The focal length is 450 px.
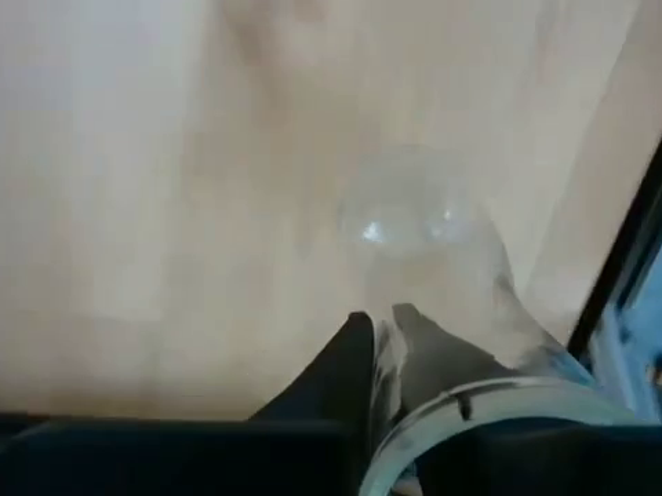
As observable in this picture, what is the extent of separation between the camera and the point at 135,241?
0.196 m

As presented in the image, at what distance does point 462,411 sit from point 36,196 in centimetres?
18.8

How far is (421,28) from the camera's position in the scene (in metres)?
0.187

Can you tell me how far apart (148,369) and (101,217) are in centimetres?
7.9

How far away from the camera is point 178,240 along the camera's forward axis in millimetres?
200

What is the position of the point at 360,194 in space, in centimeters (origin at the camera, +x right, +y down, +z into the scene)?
(1.4, -2.4, 20.7)

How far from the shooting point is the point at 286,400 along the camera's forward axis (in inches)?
2.53

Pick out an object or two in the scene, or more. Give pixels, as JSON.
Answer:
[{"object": "blurred clear vase", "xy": [413, 241]}]

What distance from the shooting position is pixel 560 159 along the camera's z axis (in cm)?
22.1

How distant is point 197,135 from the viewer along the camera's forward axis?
0.610 feet

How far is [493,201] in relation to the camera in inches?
8.71

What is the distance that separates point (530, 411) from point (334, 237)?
6.19 inches

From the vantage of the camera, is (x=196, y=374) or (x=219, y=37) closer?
(x=219, y=37)

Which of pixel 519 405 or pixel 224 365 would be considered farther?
pixel 224 365

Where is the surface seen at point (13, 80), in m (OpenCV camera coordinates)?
(-0.118, -0.062, 0.167)

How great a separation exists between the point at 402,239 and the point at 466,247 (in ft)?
0.118

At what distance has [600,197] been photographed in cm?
23.3
